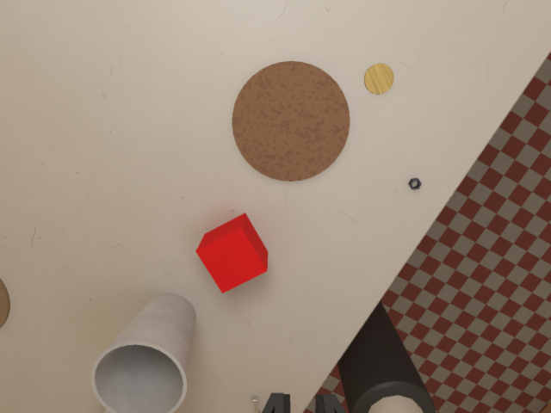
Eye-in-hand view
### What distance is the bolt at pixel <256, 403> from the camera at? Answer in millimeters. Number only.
424

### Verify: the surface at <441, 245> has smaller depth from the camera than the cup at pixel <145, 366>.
No

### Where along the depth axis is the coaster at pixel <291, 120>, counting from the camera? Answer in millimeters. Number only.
348

